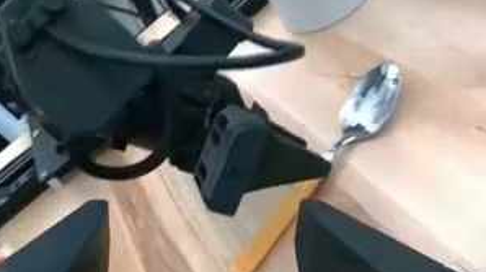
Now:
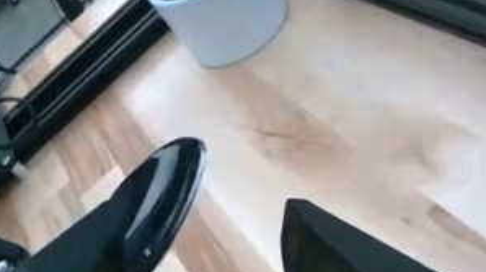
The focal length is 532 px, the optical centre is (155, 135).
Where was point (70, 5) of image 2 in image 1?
[150, 13]
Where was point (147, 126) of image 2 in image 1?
[243, 82]
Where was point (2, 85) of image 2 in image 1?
hidden
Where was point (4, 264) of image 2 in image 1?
moved
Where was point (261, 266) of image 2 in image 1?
[351, 173]
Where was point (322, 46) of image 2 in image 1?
[404, 10]
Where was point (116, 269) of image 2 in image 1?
on the gripper
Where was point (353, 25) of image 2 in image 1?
out of view
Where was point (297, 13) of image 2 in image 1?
out of view
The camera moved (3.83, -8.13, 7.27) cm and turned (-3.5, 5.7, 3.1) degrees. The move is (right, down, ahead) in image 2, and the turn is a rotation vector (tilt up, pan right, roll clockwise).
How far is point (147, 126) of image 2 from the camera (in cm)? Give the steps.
Same point in image 1: (243, 82)
Lens distortion: small
Corrected for the turn = (243, 82) rotated by (3.5, -5.7, -3.1) degrees = (186, 46)
Shift in y = 46 - 126 = -80 px
Pixels from centre = 46 - 135 = -89 px
Depth = (focal length * move down - pixels from centre * move ahead) / shift = (532 * (-8.13) - (-89) * 7.27) / (-80) = (-4325.16 - (-647.03)) / (-80) = -3678.13 / (-80) = 46.0 cm
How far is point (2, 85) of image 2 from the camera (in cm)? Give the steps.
Same point in image 1: hidden, so can't triangulate
Estimated depth: about 68.7 cm
